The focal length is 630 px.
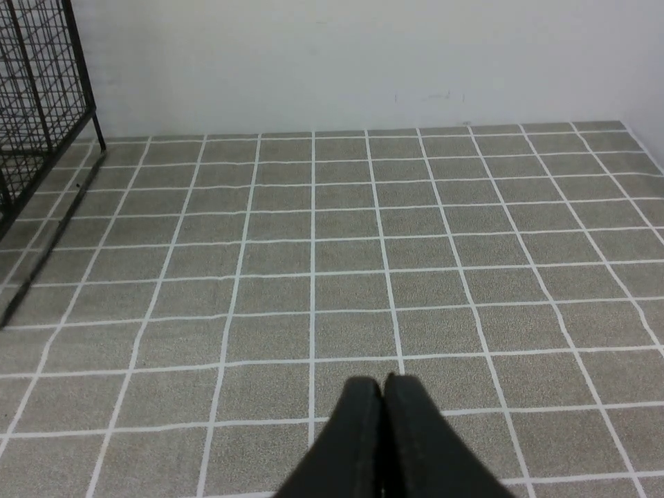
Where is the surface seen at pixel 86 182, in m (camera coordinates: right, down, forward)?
(-0.195, -0.053, 0.515)

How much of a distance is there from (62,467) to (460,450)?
261 millimetres

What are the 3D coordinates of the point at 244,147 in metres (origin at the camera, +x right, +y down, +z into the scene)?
(-0.077, -0.089, 0.561)

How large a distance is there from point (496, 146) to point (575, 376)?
0.894 ft

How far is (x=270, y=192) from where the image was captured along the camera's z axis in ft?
1.619

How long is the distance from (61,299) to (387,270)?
0.664ft

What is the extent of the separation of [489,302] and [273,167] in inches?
9.14

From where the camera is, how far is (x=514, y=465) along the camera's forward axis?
28.4 centimetres

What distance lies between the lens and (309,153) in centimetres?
55.0

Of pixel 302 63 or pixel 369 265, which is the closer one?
pixel 369 265

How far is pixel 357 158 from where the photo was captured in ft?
1.772

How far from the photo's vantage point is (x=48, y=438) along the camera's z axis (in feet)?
1.011

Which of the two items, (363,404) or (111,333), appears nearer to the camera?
(363,404)

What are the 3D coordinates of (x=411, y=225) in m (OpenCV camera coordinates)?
(0.057, -0.017, 0.450)

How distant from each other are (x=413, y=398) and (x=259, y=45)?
1.578 ft

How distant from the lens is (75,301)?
391mm

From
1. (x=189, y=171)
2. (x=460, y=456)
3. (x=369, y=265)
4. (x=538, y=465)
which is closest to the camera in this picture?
(x=460, y=456)

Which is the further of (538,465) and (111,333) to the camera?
(111,333)

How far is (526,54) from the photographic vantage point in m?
0.544

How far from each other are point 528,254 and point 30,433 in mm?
311

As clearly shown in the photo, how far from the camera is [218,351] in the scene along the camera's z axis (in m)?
0.350

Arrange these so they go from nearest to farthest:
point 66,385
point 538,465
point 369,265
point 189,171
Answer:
point 538,465, point 66,385, point 369,265, point 189,171

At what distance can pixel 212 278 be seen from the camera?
404 mm
